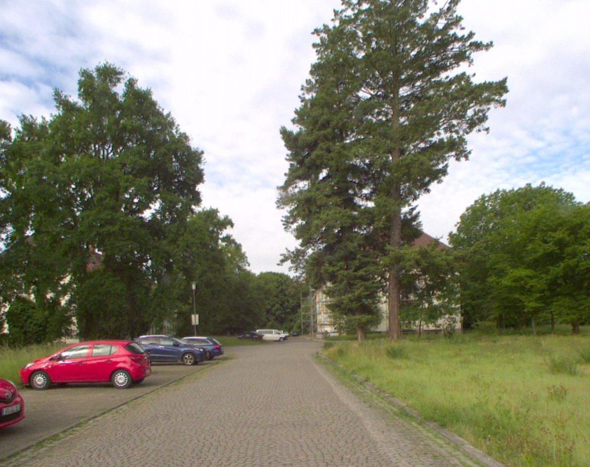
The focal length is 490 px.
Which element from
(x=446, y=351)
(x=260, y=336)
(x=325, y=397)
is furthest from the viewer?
(x=260, y=336)

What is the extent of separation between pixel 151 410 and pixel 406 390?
5.30 meters

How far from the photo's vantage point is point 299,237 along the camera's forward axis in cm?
3945

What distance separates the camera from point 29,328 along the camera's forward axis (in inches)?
2241

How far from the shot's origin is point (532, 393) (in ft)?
29.6

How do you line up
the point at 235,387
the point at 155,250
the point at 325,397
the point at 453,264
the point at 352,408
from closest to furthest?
the point at 352,408 < the point at 325,397 < the point at 235,387 < the point at 453,264 < the point at 155,250

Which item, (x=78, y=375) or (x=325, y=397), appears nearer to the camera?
(x=325, y=397)

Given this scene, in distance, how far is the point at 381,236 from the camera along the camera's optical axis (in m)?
40.3

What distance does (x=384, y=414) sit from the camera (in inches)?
332

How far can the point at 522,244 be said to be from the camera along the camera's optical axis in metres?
42.5

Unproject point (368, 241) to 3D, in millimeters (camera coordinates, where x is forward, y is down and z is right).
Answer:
(38478, 697, 5600)

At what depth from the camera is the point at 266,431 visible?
676cm

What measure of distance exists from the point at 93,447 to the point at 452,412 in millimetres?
5200

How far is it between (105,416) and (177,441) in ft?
12.3

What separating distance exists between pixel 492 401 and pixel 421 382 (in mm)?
3118

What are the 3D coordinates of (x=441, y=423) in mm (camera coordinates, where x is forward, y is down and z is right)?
(6956, 2764, 2188)

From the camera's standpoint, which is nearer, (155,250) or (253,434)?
(253,434)

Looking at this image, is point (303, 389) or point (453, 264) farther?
point (453, 264)

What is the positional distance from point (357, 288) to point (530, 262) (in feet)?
53.8

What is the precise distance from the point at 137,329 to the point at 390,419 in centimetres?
5848

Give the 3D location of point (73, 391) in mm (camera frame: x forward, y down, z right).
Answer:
(13435, 4482, -6494)

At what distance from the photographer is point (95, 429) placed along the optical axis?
7.78 meters

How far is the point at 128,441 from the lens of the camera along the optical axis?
648cm
